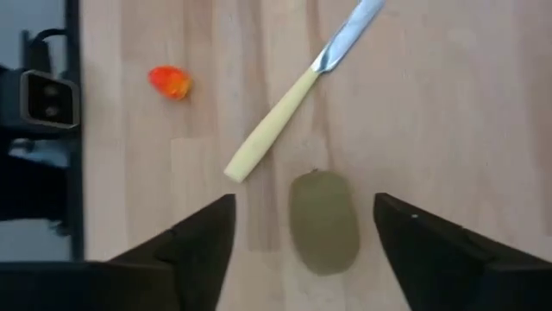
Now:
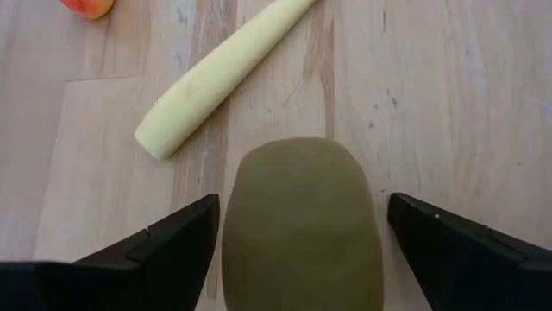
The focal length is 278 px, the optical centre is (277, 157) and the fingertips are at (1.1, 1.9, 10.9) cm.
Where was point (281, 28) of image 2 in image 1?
[298, 101]
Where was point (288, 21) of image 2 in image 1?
[301, 96]
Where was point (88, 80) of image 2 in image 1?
[183, 138]
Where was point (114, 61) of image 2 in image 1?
[197, 124]
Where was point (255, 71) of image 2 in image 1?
[286, 125]
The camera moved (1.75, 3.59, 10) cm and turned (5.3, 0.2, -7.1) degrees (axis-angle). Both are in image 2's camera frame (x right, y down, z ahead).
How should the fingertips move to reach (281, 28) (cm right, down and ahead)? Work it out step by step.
Same point in image 1: (298, 101)
Lens distortion: small
Without the rotation = (298, 101) rotated by (-5.3, -0.2, 7.1) degrees = (302, 130)
Shift in y = 130 − 28 = 102 px
Pixels from centre = 130 − 157 = -27 px
Depth = (focal length × move down − pixels from centre × move ahead) / shift = (278 × 3.59 − (-27) × 10) / 102 = (998.02 − (-270)) / 102 = 1268.02 / 102 = 12.4 cm
Right of the camera = (x − centre x) × depth / focal length = (281 − 277) × 12.4 / 278 = 0.2 cm
Down from the camera = (y − centre y) × depth / focal length = (28 − 157) × 12.4 / 278 = -5.8 cm
From the fingertips = (right, down, depth) − fingertips = (0.2, -5.8, 12.4) − (1.1, 1.9, 10.9) = (-0.9, -7.7, 1.5) cm
Would closing now pinch that exact spot? no
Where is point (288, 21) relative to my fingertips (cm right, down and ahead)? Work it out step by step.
Same point in image 1: (301, 96)
Lens distortion: small
Without the rotation = (301, 96) rotated by (-5.3, -0.2, 7.1) degrees = (305, 126)
Shift in y = 126 − 21 = 105 px
Pixels from centre = 126 − 157 = -31 px
Depth = (focal length × move down − pixels from centre × move ahead) / shift = (278 × 3.59 − (-31) × 10) / 105 = (998.02 − (-310)) / 105 = 1308.02 / 105 = 12.5 cm
Right of the camera = (x − centre x) × depth / focal length = (288 − 277) × 12.5 / 278 = 0.5 cm
Down from the camera = (y − centre y) × depth / focal length = (21 − 157) × 12.5 / 278 = -6.1 cm
From the fingertips = (right, down, depth) − fingertips = (0.5, -6.1, 12.5) − (1.1, 1.9, 10.9) = (-0.6, -8.0, 1.6) cm
Would closing now pinch that exact spot? no
